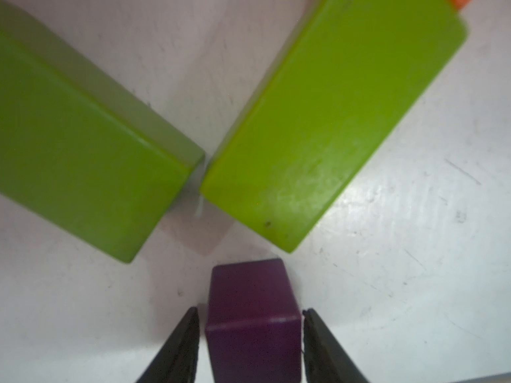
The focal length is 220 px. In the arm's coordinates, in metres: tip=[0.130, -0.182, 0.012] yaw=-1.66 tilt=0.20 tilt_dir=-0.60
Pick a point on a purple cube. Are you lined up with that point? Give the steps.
Purple cube: at (253, 330)
Going straight down, the gripper lands at: (248, 320)
Error right in the picture ~ 0.000 m
Error up in the picture ~ 0.018 m (as if seen from straight overhead; perspective puts the point's pixel below the landing spot)
Picture right, in the arm's axes = (cos(yaw), sin(yaw)) = (cos(-1.66), sin(-1.66)) = (-0.089, -0.996)
Picture up, in the arm's axes = (-sin(yaw), cos(yaw)) = (0.996, -0.089)
Move = error right * picture right + error up * picture up = 0.000 * (-0.089, -0.996) + 0.018 * (0.996, -0.089) = (0.018, -0.002) m
Goal = tip + move = (0.130, -0.182) + (0.018, -0.002) = (0.148, -0.184) m
Distance to move = sqrt(0.018**2 + (-0.002)**2) = 0.018 m
Lined up (within 0.02 m)? 0.018 < 0.02, so yes
